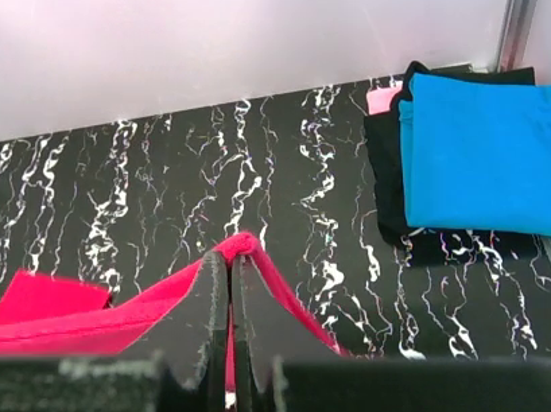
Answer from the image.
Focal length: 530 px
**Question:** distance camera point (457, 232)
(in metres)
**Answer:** Around 0.694 m.

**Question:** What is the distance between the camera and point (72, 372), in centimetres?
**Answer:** Roughly 3.4 cm.

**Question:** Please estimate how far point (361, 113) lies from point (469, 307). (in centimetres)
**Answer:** Roughly 34.8 cm.

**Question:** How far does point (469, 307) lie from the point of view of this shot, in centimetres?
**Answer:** It's about 63.6 cm away.

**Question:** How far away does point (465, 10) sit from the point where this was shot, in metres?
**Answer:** Depth: 0.786 m.

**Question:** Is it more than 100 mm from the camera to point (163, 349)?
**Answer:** No.

